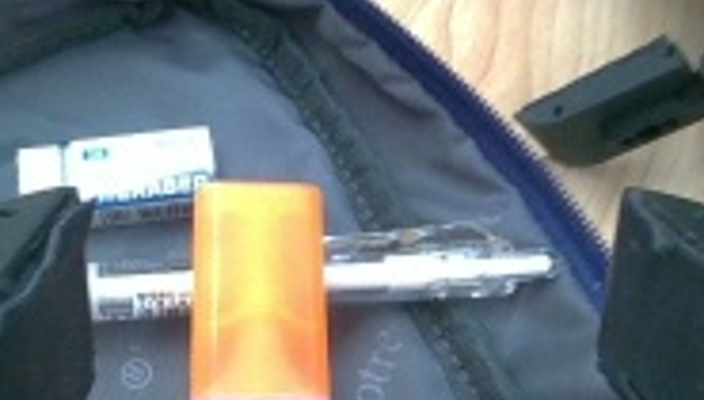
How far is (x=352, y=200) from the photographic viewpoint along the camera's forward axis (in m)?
0.189

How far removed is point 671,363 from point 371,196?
10.3 cm

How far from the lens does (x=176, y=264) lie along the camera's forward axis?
0.591ft

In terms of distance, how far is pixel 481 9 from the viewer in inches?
9.84

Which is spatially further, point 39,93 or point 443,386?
point 39,93

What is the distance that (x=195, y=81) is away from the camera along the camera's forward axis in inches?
7.94

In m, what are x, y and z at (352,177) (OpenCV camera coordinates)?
(0.000, -0.005, 0.192)

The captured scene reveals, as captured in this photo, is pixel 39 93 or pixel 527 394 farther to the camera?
pixel 39 93

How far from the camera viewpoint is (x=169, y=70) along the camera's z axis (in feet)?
0.666

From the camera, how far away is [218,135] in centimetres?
19.6

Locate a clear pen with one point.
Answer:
[405,268]

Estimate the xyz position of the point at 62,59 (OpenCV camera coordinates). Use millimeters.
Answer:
(-72, -35, 203)

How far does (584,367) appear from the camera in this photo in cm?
16.9

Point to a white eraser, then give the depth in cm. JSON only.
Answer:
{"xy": [119, 158], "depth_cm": 18.1}

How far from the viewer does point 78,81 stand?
0.201 metres

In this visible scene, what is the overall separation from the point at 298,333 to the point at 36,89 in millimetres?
101

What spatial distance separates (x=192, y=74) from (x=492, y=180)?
0.251 feet

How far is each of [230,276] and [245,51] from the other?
0.260 feet

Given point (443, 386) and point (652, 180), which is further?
point (652, 180)
